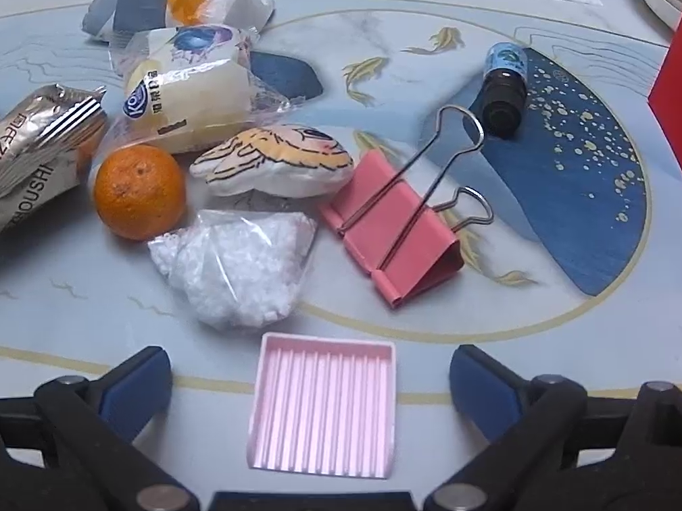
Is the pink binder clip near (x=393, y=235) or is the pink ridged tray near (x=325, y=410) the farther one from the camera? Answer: The pink binder clip sits farther back.
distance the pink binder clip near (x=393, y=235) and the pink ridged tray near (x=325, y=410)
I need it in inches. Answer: Straight line: 2.5in.
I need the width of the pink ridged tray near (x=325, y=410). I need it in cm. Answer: 4.4cm or so.
